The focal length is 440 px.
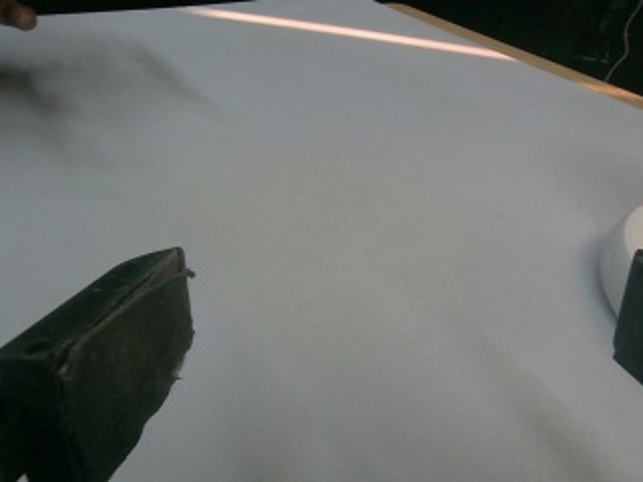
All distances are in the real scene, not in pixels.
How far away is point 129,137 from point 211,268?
5.46 inches

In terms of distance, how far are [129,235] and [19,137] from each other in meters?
0.131

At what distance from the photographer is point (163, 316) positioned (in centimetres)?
7.8

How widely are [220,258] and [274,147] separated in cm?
10.7

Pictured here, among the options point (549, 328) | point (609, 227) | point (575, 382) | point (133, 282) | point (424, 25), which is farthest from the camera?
point (424, 25)

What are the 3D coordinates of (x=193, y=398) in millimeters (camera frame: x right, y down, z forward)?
(-46, 57, 161)

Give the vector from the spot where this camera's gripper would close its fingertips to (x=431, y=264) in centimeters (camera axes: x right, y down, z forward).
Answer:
(3.7, 0.5, 10.4)

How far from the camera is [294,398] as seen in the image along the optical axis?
0.161m

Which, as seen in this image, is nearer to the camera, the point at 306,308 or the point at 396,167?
the point at 306,308

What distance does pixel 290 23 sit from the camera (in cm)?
50.4

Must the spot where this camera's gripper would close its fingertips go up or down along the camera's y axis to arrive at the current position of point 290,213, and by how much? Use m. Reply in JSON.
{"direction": "up", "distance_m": 0.021}

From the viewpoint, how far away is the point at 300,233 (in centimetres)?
23.0

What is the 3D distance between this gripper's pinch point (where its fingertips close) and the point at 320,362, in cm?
7.7

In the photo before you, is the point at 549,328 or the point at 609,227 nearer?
the point at 549,328

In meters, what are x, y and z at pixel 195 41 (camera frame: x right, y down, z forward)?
(-0.124, -0.199, 0.443)

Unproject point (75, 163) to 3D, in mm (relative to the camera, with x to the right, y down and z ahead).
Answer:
(-145, -46, 270)

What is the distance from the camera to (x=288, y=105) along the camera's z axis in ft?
1.125

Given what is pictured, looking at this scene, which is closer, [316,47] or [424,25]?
[316,47]

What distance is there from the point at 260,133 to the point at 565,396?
242 millimetres

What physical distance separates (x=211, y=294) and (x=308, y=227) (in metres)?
0.063

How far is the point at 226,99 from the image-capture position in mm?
345

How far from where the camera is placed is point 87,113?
0.317m

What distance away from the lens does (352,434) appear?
0.497 ft

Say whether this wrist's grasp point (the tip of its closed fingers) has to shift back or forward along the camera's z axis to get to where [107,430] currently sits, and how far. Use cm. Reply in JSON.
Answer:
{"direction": "back", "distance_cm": 4.8}

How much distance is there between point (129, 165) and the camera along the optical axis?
27.1 cm

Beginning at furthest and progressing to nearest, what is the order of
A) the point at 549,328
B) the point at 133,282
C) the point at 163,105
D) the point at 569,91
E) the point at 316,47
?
the point at 316,47 → the point at 569,91 → the point at 163,105 → the point at 549,328 → the point at 133,282

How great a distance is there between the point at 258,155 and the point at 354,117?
9.0cm
